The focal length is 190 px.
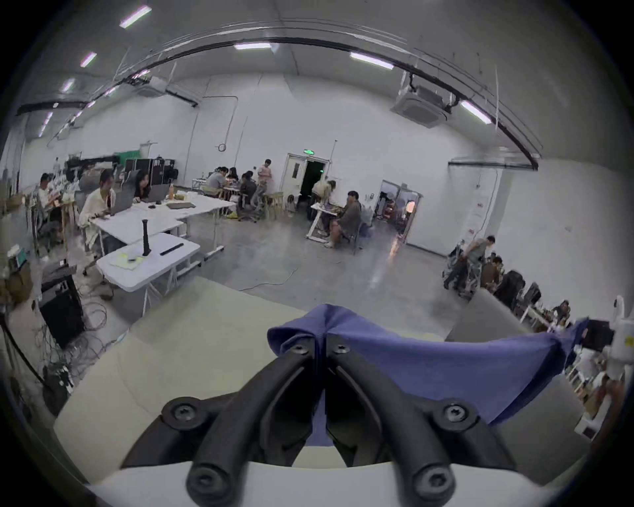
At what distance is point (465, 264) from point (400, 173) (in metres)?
4.011

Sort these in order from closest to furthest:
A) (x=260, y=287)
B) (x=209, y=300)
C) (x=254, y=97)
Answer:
1. (x=209, y=300)
2. (x=260, y=287)
3. (x=254, y=97)

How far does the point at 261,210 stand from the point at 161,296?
4085 millimetres

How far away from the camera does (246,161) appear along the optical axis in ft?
19.759

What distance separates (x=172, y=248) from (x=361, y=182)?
619.2 cm

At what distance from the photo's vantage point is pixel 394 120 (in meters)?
5.146

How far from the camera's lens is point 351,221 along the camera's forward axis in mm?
3826

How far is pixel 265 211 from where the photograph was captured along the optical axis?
4831 mm

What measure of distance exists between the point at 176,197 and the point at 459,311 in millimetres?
4979

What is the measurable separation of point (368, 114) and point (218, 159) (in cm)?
574.2

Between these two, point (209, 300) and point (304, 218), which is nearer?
point (209, 300)

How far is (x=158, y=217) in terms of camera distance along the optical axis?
130.9cm

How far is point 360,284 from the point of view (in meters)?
2.909

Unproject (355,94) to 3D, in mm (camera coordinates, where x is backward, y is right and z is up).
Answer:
(-4897, 1314, 5549)

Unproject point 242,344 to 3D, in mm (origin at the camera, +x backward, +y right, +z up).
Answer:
(-819, -370, -449)

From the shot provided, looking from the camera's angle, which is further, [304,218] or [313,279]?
[304,218]

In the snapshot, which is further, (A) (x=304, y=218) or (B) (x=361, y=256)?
(A) (x=304, y=218)

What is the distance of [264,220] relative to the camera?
475.1cm

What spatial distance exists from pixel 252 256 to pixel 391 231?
234.39 inches

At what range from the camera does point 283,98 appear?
16.789ft

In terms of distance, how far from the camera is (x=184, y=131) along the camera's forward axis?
18.245 feet

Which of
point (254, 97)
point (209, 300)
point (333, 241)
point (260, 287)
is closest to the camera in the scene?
point (209, 300)

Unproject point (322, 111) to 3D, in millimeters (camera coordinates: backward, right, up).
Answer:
(-5254, 189, 4911)
